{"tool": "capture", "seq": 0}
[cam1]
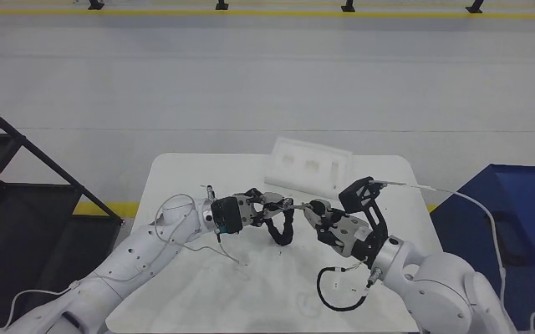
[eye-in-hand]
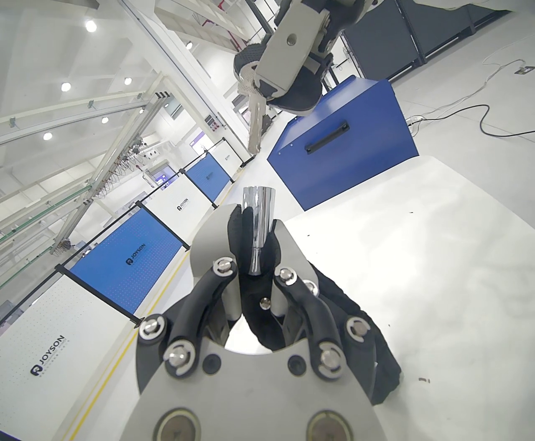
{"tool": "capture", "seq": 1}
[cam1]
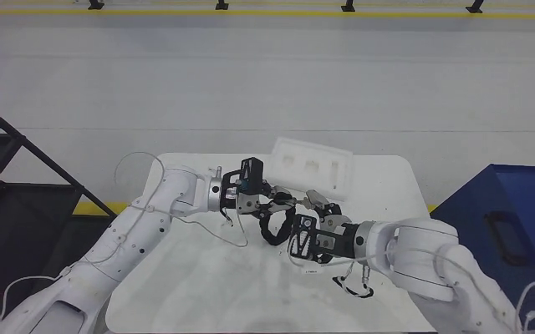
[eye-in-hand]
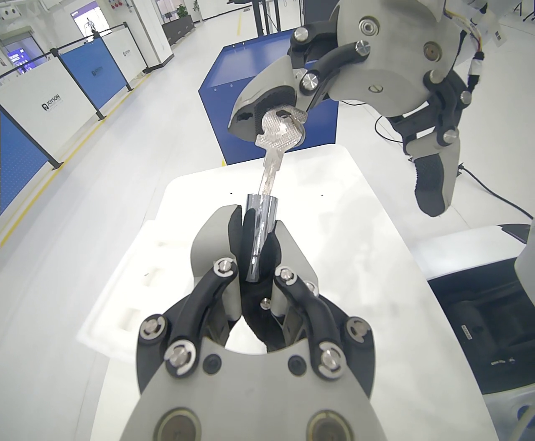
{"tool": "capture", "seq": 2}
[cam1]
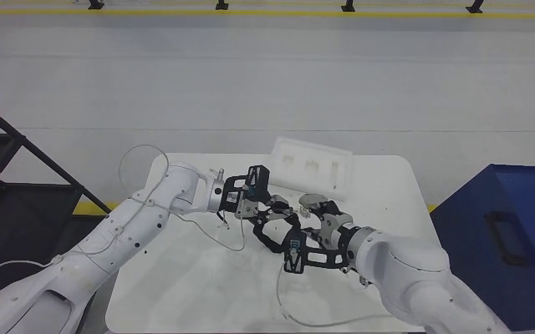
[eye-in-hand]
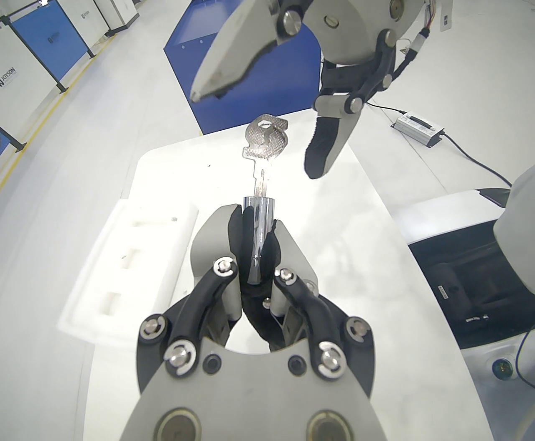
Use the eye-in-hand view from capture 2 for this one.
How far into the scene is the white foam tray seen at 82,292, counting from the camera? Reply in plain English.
Roughly 37.6 cm.

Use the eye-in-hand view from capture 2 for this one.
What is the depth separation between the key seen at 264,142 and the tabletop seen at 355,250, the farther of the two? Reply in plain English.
24.3 cm behind.

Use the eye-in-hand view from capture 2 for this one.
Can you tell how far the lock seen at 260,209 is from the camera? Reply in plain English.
I'd estimate 11.1 cm.

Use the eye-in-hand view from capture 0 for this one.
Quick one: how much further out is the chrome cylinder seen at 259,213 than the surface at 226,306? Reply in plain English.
Looks like 2.2 cm.

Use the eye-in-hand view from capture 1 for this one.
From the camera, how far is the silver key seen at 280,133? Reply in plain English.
Depth: 11.9 cm.

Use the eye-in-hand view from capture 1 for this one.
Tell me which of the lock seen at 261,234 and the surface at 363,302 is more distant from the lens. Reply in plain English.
That's the surface at 363,302.

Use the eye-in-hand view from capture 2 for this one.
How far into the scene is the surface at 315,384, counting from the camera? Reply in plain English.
I'd say 5.3 cm.

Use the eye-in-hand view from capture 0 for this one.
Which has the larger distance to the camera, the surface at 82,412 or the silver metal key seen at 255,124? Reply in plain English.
Probably the surface at 82,412.

